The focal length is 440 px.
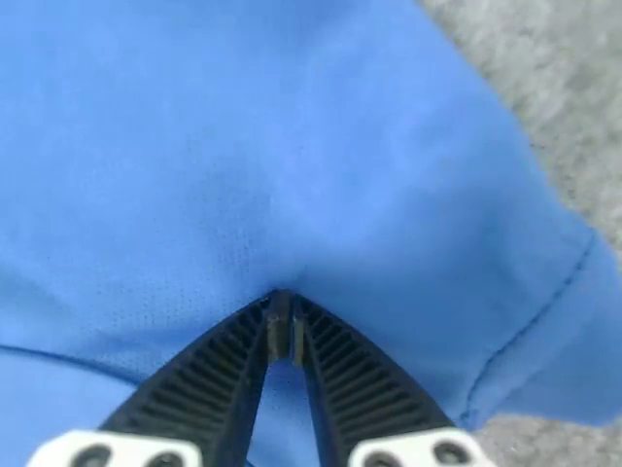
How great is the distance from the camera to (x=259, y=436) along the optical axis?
13.2 centimetres

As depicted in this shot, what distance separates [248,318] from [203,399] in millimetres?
26

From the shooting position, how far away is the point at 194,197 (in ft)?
0.364

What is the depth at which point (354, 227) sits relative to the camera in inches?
4.45

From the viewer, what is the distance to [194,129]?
0.106 meters

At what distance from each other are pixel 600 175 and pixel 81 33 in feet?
0.437

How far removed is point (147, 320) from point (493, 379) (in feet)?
0.323

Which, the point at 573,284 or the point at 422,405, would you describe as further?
the point at 573,284

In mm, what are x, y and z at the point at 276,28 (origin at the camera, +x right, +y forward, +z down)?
(-10, 99, -46)

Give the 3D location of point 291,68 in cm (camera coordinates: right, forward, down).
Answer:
(-0.7, 10.2, -3.9)

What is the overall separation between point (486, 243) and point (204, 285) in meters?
0.076

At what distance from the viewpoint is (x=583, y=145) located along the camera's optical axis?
11.6 centimetres

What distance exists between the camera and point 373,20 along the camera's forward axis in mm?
98

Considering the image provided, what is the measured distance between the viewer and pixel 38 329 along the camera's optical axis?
0.117 m

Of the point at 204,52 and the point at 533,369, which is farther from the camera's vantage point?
the point at 533,369

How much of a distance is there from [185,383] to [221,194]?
4.6cm

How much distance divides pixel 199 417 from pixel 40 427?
0.074 m

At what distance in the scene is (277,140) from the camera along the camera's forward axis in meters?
0.108

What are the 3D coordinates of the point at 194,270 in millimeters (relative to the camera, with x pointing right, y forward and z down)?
(-33, 117, 10)

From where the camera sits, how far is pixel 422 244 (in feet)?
0.376

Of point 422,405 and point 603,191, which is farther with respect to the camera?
point 603,191
